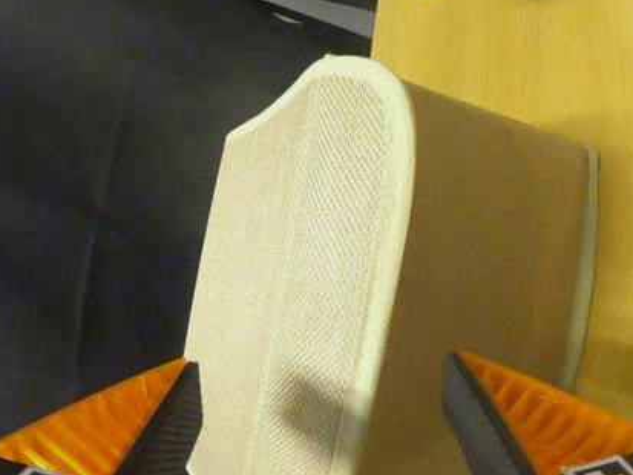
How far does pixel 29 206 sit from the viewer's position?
794mm

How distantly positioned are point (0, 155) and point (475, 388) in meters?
0.906

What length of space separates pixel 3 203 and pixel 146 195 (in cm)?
27.1

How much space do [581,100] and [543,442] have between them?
247 mm

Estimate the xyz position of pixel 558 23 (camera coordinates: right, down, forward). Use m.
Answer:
(0.167, -0.162, 0.285)

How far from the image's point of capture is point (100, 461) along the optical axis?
90mm

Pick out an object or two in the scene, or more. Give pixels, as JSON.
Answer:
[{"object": "beige storage box", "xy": [383, 284]}]

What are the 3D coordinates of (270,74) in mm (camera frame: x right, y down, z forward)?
(-87, -346, 887)

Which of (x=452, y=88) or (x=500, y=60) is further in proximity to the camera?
(x=452, y=88)

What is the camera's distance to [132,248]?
85.7 cm

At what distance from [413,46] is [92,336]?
30.28 inches

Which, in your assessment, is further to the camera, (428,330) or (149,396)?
(428,330)

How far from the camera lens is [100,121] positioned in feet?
2.670

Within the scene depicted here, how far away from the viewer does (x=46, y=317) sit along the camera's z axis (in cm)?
82.1

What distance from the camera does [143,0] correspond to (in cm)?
80.2

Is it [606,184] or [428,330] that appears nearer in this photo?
[428,330]

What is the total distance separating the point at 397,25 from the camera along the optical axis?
21.32 inches

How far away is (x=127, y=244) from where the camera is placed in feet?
2.800
